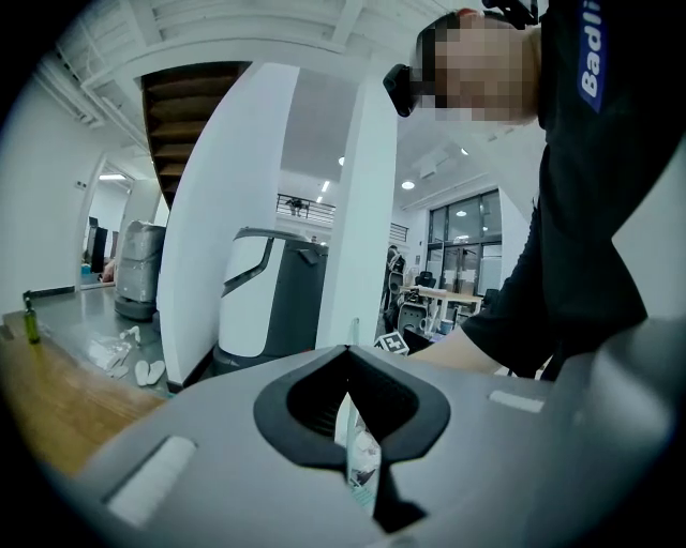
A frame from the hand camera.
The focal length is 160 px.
What's the distance between pixel (367, 167) and pixel (250, 245), in m? -> 0.793 metres
What depth would a depth sensor at the camera report for pixel (250, 245), in m? -> 0.908 metres
what is distance of pixel (367, 167) to the camera
Answer in m. -> 0.631 metres
Camera-to-pixel (431, 178) range, in m? -> 5.495 metres
